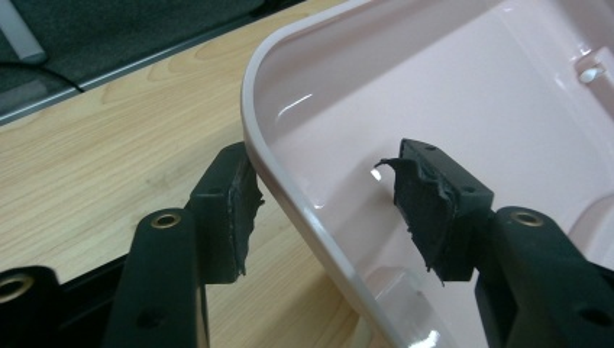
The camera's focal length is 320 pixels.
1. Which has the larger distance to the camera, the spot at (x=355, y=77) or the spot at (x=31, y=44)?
spot at (x=31, y=44)
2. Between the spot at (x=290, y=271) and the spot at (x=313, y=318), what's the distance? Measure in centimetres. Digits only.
3.3
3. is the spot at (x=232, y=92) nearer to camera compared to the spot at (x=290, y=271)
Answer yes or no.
No.
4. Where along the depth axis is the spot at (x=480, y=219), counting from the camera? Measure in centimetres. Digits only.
8.0
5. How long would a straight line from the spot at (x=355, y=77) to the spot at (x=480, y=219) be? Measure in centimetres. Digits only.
9.6
